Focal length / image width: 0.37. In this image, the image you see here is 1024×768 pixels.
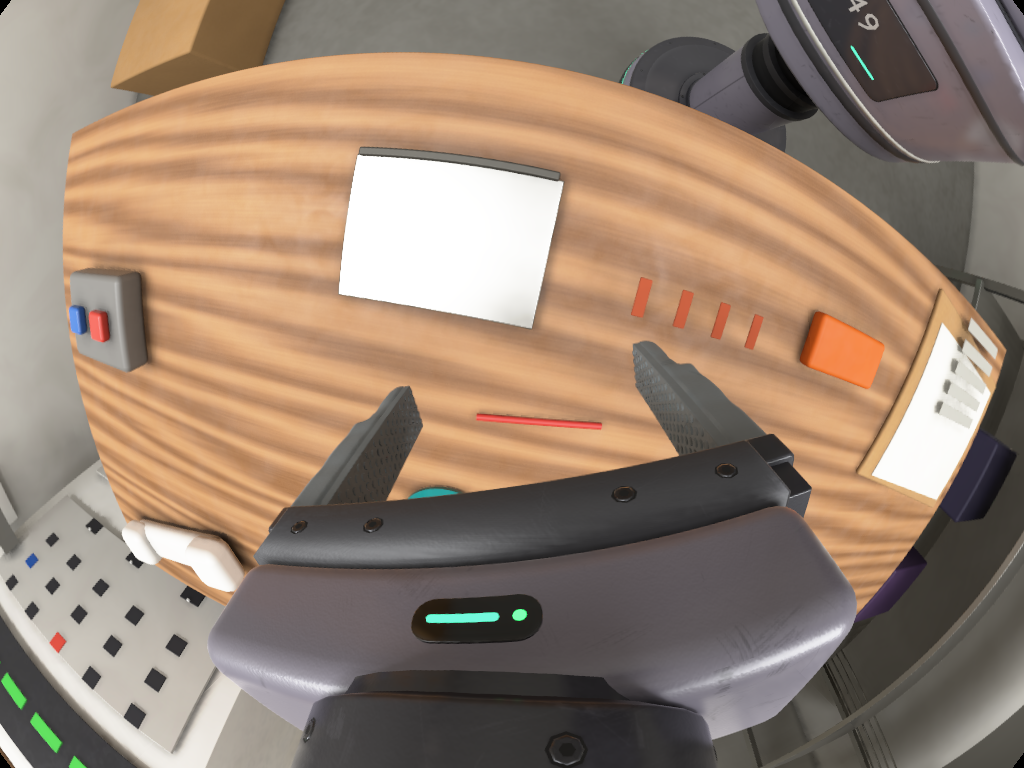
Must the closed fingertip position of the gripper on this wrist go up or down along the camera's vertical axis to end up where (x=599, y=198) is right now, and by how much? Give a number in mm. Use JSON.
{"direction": "up", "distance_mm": 155}

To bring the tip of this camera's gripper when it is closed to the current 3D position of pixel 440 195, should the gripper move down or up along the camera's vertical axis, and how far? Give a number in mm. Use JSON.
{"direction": "up", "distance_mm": 155}

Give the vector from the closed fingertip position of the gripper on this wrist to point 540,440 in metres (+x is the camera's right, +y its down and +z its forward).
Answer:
(0.023, 0.054, 0.185)

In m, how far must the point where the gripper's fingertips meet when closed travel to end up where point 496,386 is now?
0.167

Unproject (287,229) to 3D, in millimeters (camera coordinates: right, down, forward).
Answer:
(-214, -147, 299)

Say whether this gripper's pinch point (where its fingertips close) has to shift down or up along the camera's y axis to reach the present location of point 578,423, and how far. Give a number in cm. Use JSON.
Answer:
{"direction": "down", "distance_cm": 3.6}

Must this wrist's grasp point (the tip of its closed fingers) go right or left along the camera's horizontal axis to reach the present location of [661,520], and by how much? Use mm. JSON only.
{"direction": "right", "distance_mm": 19}

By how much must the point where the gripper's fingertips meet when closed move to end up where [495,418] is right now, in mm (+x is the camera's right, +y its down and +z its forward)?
(-21, 31, 171)

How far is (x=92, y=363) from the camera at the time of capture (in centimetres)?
36.4

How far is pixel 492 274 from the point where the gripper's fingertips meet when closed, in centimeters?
15.2

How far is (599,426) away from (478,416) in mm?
116

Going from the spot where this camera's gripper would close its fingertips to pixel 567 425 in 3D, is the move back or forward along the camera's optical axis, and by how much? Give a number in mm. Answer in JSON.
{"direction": "forward", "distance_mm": 170}

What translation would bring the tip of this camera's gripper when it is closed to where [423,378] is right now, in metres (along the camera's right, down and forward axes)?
(-0.089, -0.006, 0.165)

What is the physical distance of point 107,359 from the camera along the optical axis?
30.6 centimetres

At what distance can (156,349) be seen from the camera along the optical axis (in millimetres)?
350

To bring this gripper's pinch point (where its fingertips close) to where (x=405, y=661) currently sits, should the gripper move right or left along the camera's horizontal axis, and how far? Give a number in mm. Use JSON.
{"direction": "left", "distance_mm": 20}

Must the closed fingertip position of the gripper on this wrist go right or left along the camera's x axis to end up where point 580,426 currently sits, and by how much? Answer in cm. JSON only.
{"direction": "right", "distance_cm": 6.0}

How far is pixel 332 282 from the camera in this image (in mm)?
318
